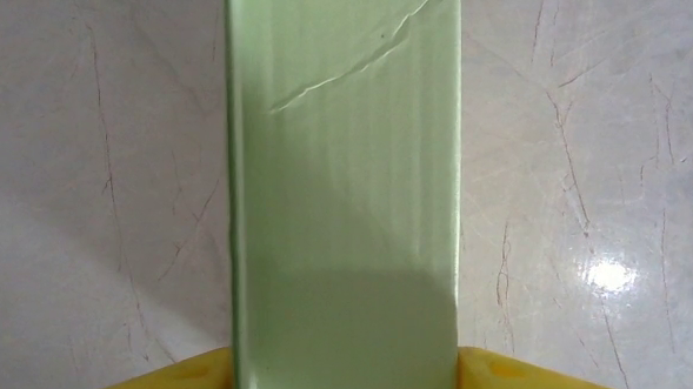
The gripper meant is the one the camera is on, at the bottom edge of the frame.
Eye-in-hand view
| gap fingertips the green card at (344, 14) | 6.8 centimeters |
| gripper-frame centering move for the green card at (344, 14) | left by 0.1 centimeters / up by 6.6 centimeters |
